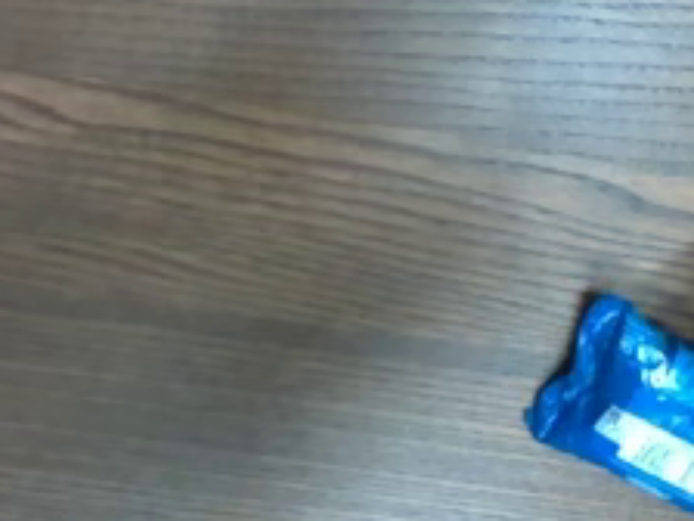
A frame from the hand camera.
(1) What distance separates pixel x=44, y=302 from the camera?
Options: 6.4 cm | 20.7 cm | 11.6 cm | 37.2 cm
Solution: 37.2 cm
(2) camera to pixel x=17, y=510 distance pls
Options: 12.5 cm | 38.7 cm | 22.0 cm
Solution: 38.7 cm
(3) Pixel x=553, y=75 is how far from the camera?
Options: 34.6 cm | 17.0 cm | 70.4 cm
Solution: 34.6 cm
